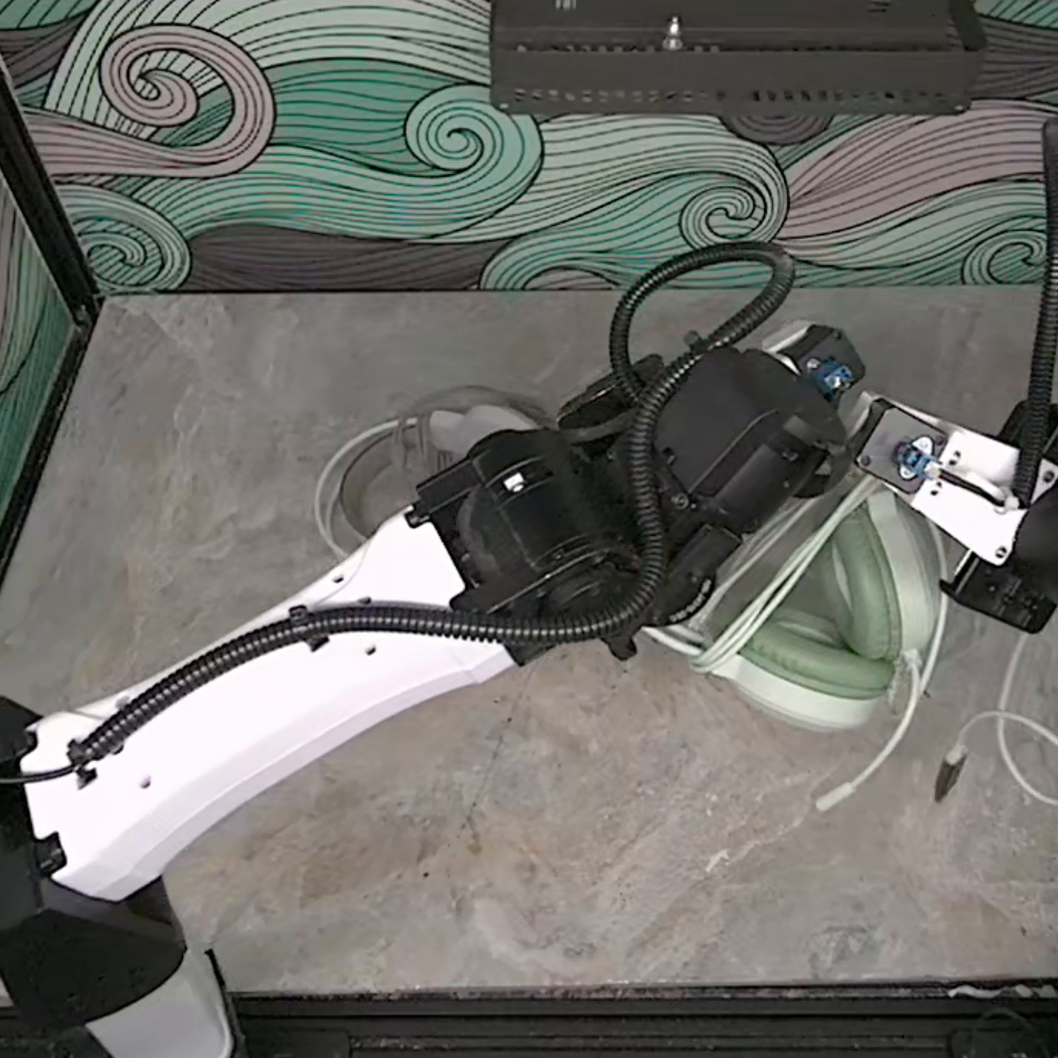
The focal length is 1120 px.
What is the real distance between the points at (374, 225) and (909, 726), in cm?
82.5
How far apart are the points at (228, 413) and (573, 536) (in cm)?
80.7
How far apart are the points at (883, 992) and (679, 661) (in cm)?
36.3
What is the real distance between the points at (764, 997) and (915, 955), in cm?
11.3
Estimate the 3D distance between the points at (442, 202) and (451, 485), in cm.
78.1
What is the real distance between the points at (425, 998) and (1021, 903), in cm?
44.6
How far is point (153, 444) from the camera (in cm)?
111.9
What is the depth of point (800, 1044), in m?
0.785
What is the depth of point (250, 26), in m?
1.044
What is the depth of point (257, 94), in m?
1.108
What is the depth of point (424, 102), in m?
1.112
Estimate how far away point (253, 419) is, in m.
1.131
